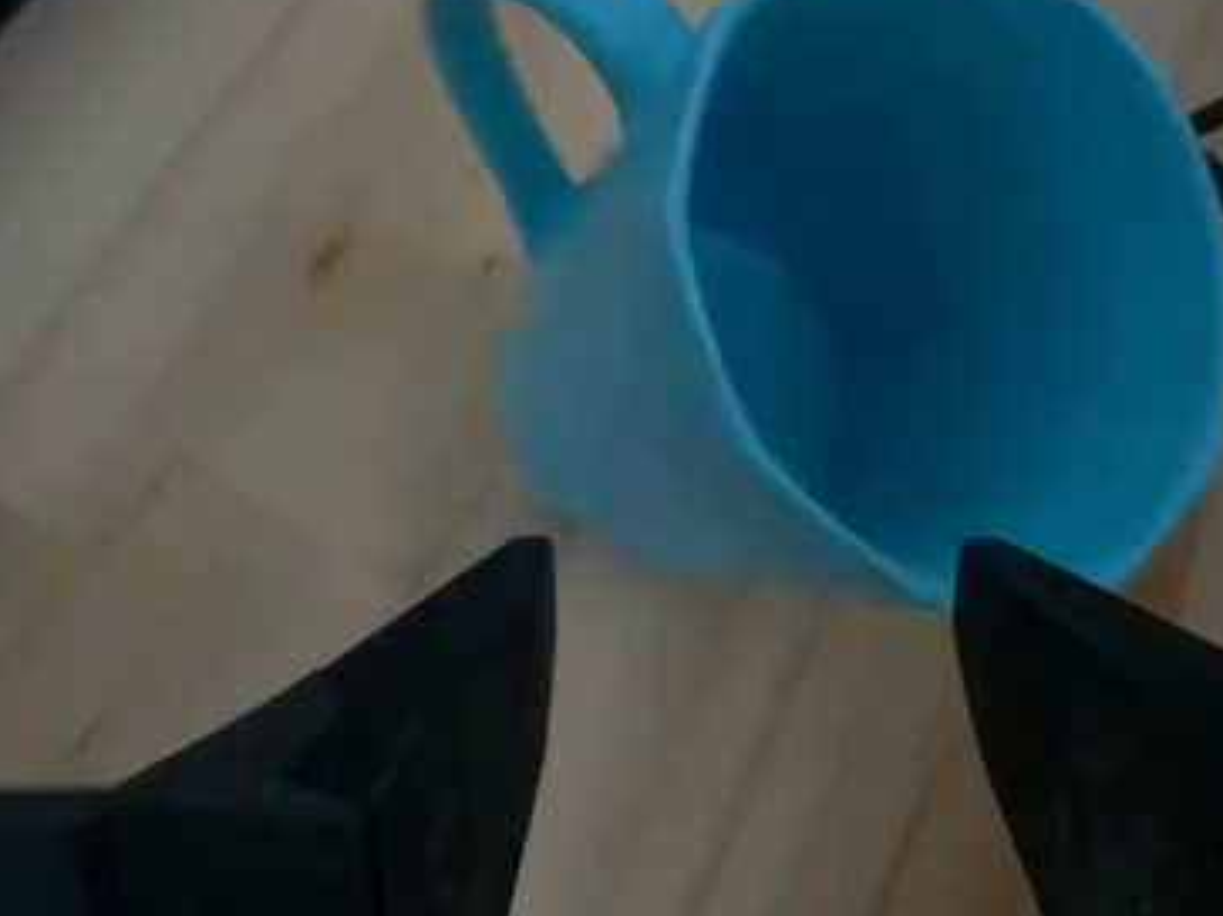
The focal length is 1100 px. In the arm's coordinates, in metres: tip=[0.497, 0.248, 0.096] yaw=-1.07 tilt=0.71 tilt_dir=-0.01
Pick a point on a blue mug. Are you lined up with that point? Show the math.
Blue mug: at (887, 264)
Where the gripper would land if lowered straight down: (531, 641)
Gap right in the image ≈ 0.052 m
Gap up in the image ≈ 0.064 m
Image right, in the arm's axes = (cos(yaw), sin(yaw)) = (cos(-1.07), sin(-1.07)) = (0.480, -0.877)
Image up, in the arm's axes = (-sin(yaw), cos(yaw)) = (0.877, 0.480)
Move = gap right × image right + gap up × image up = 0.052 × (0.480, -0.877) + 0.064 × (0.877, 0.480) = (0.081, -0.015) m
New position = tip + move = (0.497, 0.248) + (0.081, -0.015) = (0.578, 0.233) m
Distance to move = √(0.081² + (-0.015)²) = 0.082 m
Lined up (within 0.02 m)? 0.082 ≥ 0.02, so no
